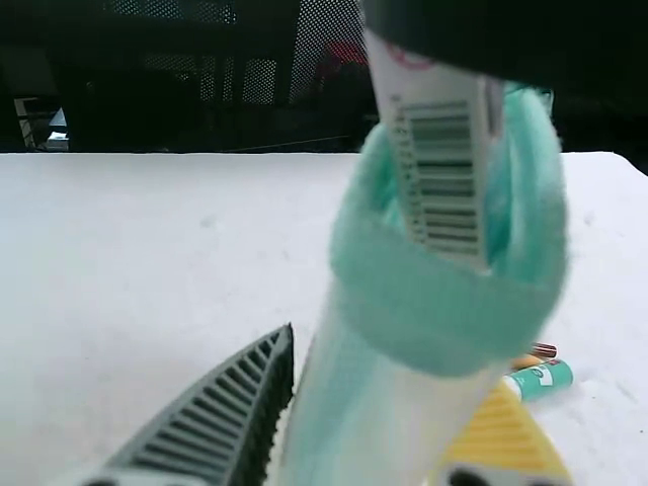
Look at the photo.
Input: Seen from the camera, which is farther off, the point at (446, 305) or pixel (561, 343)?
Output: Pixel (561, 343)
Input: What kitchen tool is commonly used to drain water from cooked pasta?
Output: A colander
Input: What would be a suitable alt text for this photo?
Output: A close view from a gripper shows a barcoded item partly inside a soft holder above a white table.
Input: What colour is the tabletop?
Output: White
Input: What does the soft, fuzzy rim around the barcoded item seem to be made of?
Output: Fabric
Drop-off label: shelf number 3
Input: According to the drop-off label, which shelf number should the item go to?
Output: The item should go to shelf number 3.
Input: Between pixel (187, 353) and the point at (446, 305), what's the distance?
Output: Approx. 26.3 centimetres
